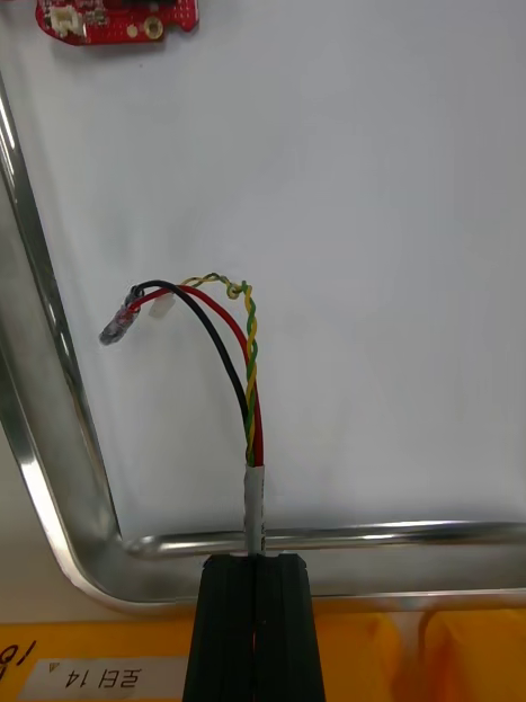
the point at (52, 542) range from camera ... 8 in.
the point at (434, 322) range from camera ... 7 in.
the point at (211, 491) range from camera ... 8 in.
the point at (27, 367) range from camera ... 7 in.
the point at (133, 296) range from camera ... 7 in.
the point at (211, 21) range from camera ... 6 in.
